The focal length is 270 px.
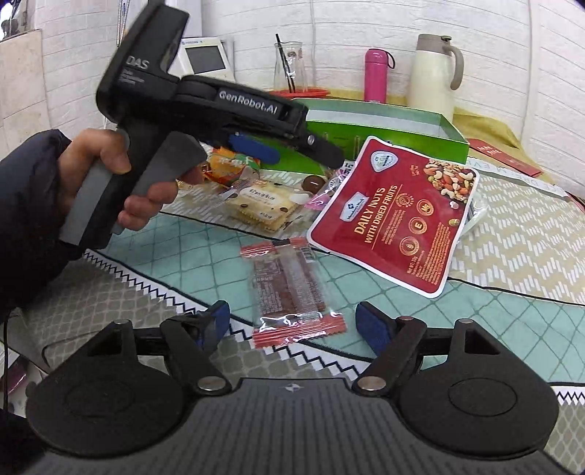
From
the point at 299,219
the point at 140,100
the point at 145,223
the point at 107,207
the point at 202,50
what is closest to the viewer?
the point at 140,100

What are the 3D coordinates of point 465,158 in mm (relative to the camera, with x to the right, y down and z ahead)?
(191, -88, 250)

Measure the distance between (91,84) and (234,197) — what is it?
1.04 metres

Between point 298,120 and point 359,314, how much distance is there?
0.11m

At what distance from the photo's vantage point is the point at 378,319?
111 mm

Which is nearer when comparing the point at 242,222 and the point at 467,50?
the point at 242,222

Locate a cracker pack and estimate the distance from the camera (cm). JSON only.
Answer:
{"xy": [261, 206], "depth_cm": 24.8}

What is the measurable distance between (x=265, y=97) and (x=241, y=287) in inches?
4.87

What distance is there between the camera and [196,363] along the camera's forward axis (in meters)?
0.06

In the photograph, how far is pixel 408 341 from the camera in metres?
0.08

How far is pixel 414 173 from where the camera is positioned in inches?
8.46

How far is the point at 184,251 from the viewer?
22.0 centimetres

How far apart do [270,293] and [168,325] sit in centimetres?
9.9

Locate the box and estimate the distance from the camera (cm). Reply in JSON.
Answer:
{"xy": [384, 128], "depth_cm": 26.8}

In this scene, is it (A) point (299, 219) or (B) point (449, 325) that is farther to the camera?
(A) point (299, 219)

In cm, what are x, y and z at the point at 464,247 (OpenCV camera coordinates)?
(15.3, 0.9, 20.9)

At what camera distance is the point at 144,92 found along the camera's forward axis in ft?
0.41

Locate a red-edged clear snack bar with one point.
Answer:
[289, 289]

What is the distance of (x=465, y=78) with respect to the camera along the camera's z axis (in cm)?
55.6

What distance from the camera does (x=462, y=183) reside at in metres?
0.20
